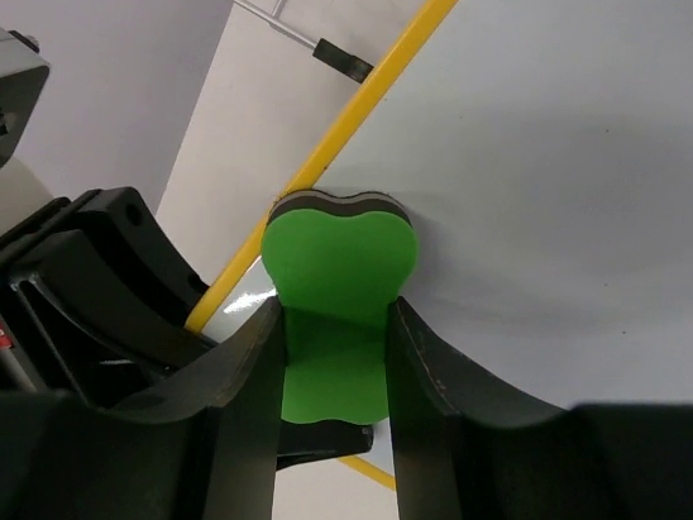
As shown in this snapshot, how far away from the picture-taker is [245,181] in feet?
1.381

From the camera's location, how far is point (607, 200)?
138 millimetres

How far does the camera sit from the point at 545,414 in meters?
0.065

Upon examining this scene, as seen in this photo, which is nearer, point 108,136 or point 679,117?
point 679,117

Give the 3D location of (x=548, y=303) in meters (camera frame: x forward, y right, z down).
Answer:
(0.153, 0.062, 0.013)

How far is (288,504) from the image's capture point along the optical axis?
0.346 m

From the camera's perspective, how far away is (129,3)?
1.514ft

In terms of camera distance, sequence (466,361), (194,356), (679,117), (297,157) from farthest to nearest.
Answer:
1. (297,157)
2. (194,356)
3. (679,117)
4. (466,361)

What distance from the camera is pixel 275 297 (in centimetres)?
14.0

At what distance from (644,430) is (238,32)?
49.7 centimetres

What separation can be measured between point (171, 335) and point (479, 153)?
105 mm

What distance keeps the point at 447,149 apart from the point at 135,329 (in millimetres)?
101

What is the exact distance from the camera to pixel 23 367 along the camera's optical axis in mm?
130

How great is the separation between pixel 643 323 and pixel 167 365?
0.146 metres

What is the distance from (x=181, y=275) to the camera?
0.168 meters

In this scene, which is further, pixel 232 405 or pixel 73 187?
pixel 73 187

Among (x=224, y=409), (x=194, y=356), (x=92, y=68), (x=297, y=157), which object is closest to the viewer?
(x=224, y=409)

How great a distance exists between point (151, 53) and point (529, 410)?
1.754 feet

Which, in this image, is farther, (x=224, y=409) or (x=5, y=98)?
(x=5, y=98)

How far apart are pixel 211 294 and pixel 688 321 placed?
0.486 feet

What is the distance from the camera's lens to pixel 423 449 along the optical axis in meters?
0.080

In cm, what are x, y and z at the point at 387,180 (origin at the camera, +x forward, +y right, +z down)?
(13.8, 1.1, -2.2)

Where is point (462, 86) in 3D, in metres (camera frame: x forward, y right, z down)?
(0.125, 0.029, -0.044)
